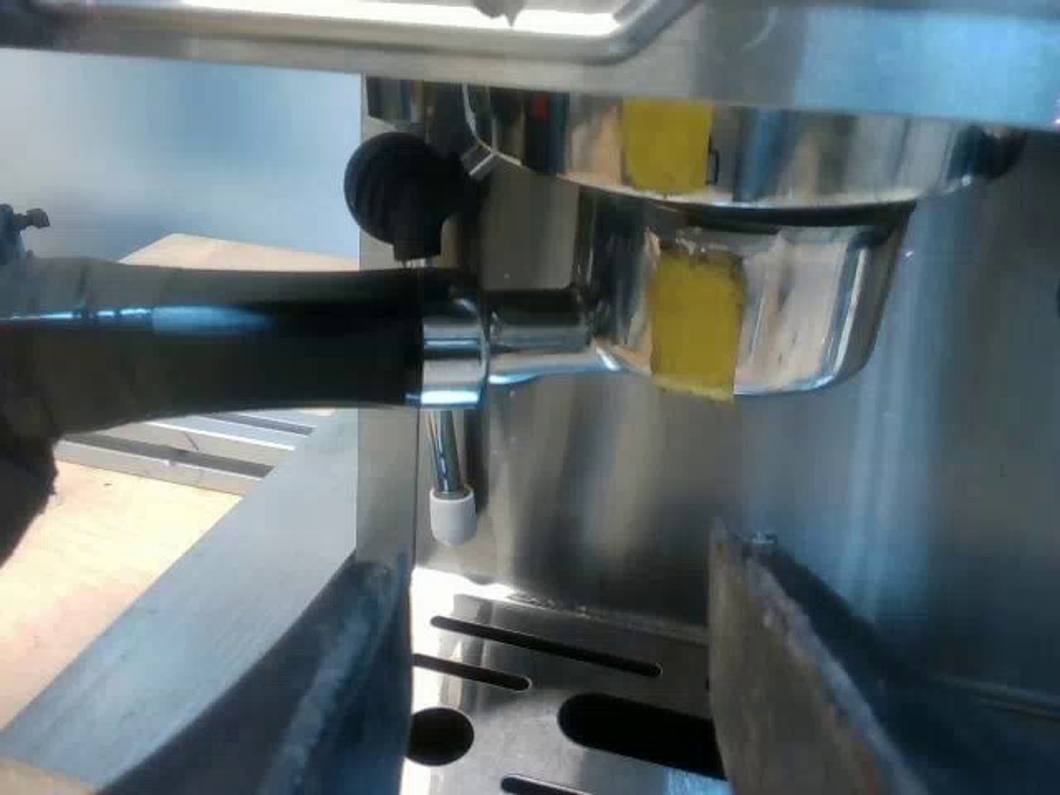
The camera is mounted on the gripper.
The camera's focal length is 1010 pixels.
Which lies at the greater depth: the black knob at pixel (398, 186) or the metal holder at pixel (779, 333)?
the black knob
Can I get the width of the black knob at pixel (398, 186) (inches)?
Around 1.1 inches, I'd say.
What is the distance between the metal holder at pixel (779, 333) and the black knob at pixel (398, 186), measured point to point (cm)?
About 11.2 centimeters.
